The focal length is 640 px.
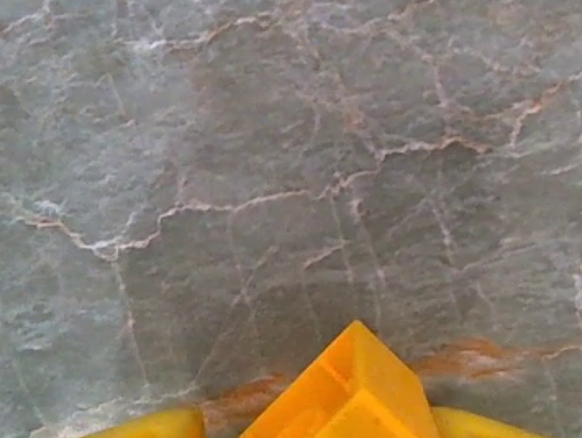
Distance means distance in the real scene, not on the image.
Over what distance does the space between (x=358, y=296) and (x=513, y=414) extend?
1.11 inches

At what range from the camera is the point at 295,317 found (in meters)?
0.097

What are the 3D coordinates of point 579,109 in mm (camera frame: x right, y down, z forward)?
(41, -16, 89)

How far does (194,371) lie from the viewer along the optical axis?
0.330 ft

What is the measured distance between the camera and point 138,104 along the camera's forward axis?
3.91 inches

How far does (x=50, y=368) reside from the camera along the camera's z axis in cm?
10.5

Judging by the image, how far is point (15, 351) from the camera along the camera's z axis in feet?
0.346

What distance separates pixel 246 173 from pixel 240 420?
0.125ft

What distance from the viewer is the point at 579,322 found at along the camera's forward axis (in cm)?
9.0

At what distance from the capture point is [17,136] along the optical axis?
103 mm

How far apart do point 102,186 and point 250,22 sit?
1.35 inches

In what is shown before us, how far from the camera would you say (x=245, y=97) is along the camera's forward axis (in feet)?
0.317

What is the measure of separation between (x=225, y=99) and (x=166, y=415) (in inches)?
1.81

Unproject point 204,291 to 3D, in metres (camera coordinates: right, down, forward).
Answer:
(-0.013, 0.011, 0.100)
